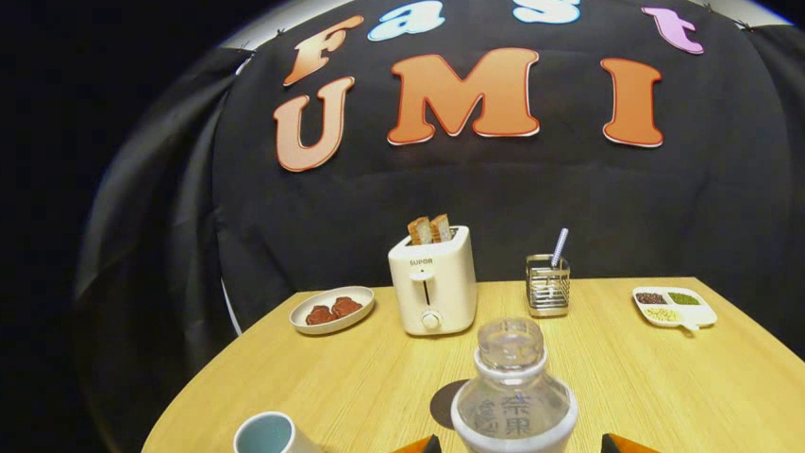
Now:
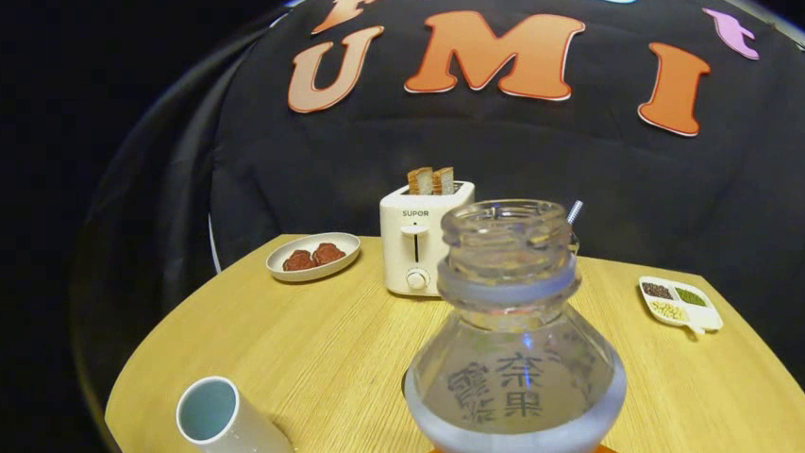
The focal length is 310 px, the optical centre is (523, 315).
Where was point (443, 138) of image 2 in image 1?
[433, 186]
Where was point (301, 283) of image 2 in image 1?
[325, 335]
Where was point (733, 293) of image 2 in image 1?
[726, 288]
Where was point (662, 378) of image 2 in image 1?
[664, 375]
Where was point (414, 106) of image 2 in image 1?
[400, 158]
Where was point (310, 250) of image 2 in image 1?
[329, 305]
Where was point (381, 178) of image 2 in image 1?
[384, 230]
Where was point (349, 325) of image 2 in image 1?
[377, 364]
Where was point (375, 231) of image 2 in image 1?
[387, 282]
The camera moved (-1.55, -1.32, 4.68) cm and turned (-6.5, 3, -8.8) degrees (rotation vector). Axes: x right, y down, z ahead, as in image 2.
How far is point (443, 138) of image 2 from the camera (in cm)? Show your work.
In image 1: (433, 186)
Lens distortion: too large to triangulate
Depth by eye ≈ 50.9 cm
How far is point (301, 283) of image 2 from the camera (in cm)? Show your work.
In image 1: (325, 335)
Lens distortion: too large to triangulate
Depth by eye ≈ 41.7 cm
